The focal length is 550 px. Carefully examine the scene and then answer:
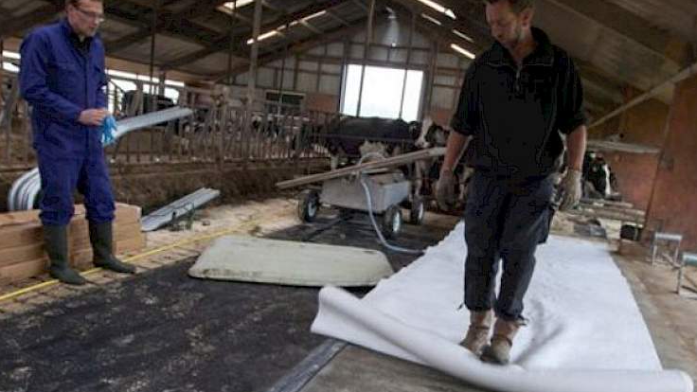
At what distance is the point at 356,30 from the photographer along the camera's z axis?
69.8 feet

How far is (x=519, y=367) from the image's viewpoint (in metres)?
2.05

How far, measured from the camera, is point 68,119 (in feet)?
9.61

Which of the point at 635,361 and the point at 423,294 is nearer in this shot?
the point at 635,361

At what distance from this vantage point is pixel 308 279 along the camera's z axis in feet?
11.3

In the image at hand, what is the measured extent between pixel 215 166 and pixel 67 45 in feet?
13.9

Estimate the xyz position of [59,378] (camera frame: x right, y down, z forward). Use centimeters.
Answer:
(-105, 66, 198)

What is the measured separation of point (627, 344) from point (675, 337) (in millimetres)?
606

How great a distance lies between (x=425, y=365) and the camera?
7.19 feet

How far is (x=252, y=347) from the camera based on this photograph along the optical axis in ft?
8.00

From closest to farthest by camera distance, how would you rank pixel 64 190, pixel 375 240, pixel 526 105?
pixel 526 105 → pixel 64 190 → pixel 375 240

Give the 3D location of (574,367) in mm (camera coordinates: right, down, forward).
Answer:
(882, 672, 2161)

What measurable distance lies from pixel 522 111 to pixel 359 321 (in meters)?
1.10

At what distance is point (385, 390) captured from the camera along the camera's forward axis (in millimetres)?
1973

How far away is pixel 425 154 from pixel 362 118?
121 inches

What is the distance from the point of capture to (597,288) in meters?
3.51

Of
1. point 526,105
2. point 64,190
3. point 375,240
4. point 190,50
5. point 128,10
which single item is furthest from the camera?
point 190,50

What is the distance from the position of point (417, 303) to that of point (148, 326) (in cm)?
132

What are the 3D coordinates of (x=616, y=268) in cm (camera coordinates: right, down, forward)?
(200, 54, 417)

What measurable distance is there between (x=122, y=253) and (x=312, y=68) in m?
18.9

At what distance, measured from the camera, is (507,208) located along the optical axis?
2.16m

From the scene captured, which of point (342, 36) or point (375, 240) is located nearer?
point (375, 240)

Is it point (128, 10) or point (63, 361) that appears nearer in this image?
point (63, 361)
